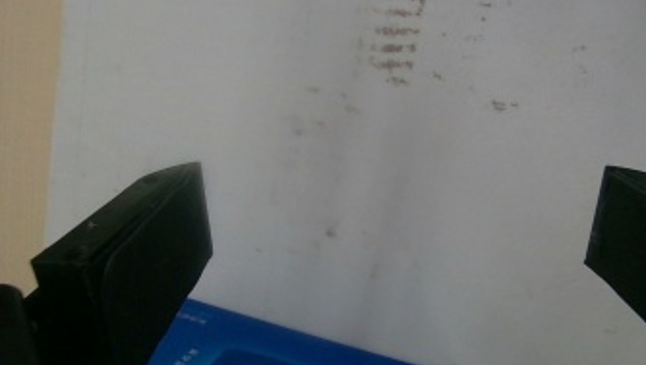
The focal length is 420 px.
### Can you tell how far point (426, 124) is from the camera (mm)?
276 millimeters

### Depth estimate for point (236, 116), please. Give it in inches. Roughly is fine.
12 inches

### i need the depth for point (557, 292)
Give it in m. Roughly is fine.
0.27 meters

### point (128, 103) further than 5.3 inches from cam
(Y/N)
Y

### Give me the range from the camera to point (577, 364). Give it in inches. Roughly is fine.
11 inches

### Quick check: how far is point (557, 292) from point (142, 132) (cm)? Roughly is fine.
32 centimeters

